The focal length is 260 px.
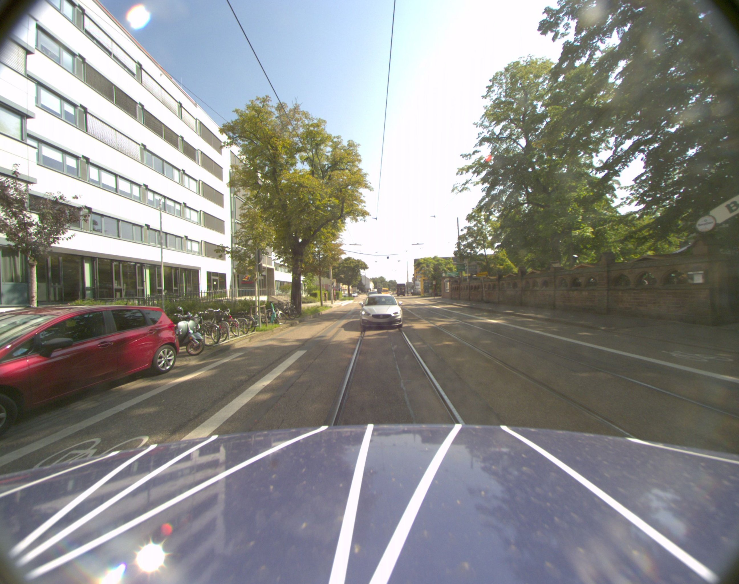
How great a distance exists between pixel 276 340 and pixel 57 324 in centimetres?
605

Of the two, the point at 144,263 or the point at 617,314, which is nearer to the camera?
the point at 617,314

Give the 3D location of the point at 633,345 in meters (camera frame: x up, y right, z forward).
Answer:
(-1.40, 7.23, 7.13)

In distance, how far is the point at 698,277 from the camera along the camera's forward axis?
330 inches

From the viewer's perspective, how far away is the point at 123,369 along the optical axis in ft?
15.1

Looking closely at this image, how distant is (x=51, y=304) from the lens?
13953mm

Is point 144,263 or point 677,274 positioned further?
point 144,263

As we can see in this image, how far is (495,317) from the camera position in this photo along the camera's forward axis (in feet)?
49.0

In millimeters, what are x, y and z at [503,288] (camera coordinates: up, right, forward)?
(546, 11234, 21929)

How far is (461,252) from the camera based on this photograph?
2943cm

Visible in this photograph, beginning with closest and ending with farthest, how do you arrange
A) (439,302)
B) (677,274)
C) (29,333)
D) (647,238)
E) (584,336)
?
(29,333), (584,336), (677,274), (647,238), (439,302)

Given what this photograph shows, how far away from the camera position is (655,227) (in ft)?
44.8

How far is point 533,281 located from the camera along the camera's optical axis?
17.5 m

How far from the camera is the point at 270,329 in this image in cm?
1194

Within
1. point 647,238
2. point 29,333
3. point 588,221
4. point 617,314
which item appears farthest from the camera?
point 588,221

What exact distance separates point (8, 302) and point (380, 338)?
53.2 ft

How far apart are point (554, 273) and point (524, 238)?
668cm

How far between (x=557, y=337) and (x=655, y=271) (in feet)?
17.6

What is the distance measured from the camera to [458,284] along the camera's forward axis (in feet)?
109

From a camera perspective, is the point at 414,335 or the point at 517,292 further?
the point at 517,292

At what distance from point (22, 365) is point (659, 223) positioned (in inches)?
892

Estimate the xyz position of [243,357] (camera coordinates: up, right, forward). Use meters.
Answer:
(-1.76, -3.62, 7.34)

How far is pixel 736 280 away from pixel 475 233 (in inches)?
875
